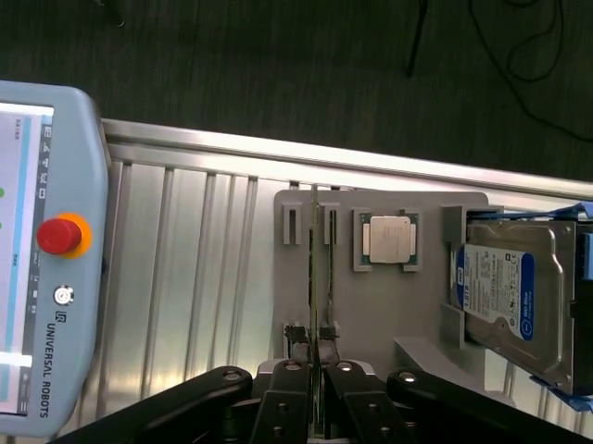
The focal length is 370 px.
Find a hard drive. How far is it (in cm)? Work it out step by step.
Position in the image: (522, 287)
Edge pixels: (522, 220), (522, 367)
Apparent span = 367 − 220 = 147 px
Real span ≈ 9.9 cm
Depth = focal length × real span ÷ apparent span = 370 × 9.9 ÷ 147 = 24.9 cm
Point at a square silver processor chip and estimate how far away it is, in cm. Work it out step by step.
Position in the image: (390, 235)
Edge pixels: (390, 216), (390, 263)
Apparent span = 263 − 216 = 47 px
Real span ≈ 4.2 cm
Depth = focal length × real span ÷ apparent span = 370 × 4.2 ÷ 47 = 33.1 cm
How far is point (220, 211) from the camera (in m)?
0.349
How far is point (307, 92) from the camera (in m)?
1.186
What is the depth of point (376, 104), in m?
1.201
